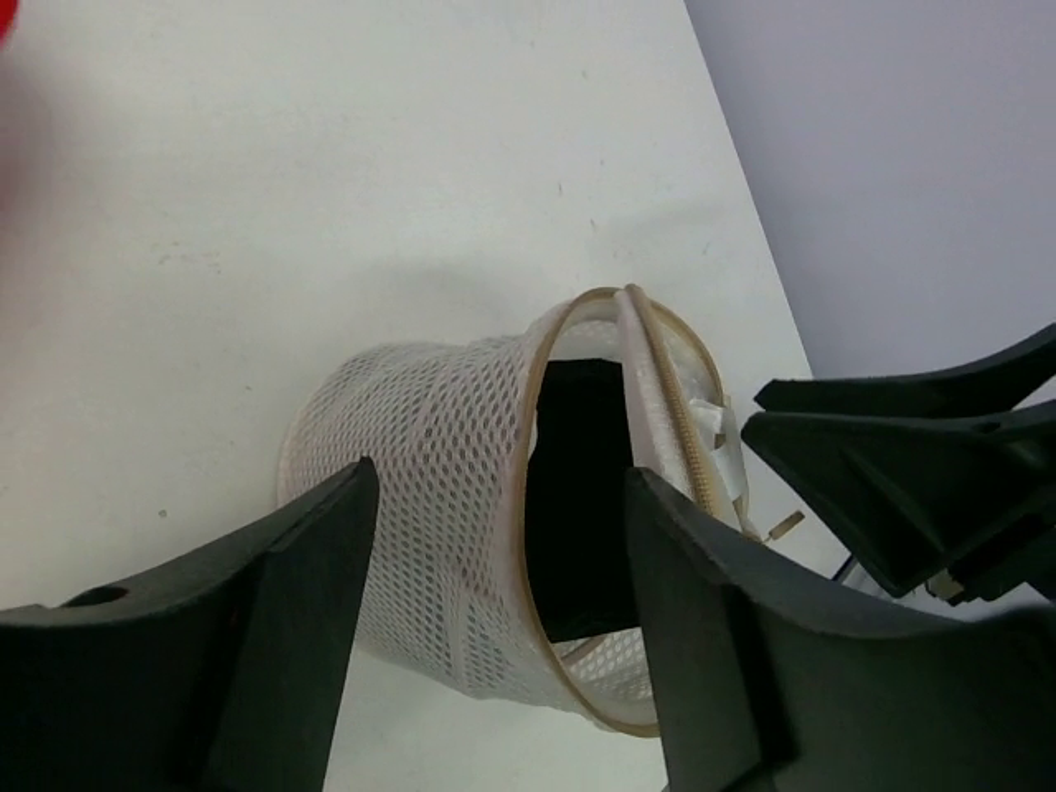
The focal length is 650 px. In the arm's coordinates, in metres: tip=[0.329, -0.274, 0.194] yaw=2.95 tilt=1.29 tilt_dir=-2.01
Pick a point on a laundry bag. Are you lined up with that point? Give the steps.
Laundry bag: pixel (504, 441)
Where the gripper would land if lowered straight down: (243, 537)
Error right in the image: about 0.014 m
Error up in the image: about 0.014 m
Image right, in the arm's axes = (cos(yaw), sin(yaw)) = (cos(2.95), sin(2.95)) = (-0.982, 0.190)
Image up, in the arm's axes = (-sin(yaw), cos(yaw)) = (-0.190, -0.982)
Move = error right * image right + error up * image up = 0.014 * (-0.982, 0.190) + 0.014 * (-0.190, -0.982) = (-0.016, -0.011) m
Target = tip + move = (0.329, -0.274) + (-0.016, -0.011) = (0.313, -0.285) m
Distance to move = sqrt((-0.016)^2 + (-0.011)^2) = 0.019 m
Lined up (within 0.02 m)? 0.019 < 0.02, so yes
